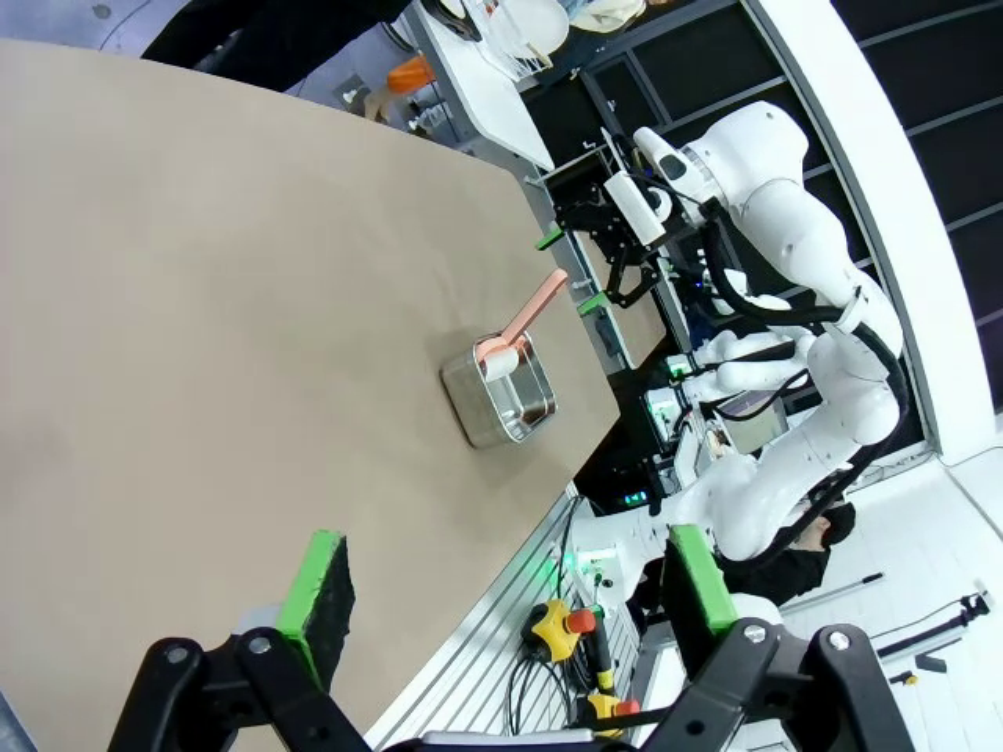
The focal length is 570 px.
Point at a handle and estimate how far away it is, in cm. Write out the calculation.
Pixel: (552, 285)
Endpoints: (504, 340), (563, 271)
Apparent span = √((563 - 504)² + (340 - 271)²) = 91 px
True span ≈ 10.9 cm
Depth = focal length × true span / apparent span = 570 × 10.9 / 91 = 68.3 cm
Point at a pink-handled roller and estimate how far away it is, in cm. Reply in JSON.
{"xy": [496, 353], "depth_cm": 67.8}
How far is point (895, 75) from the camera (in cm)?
296.9
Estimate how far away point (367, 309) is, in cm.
56.4
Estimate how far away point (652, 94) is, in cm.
369.1
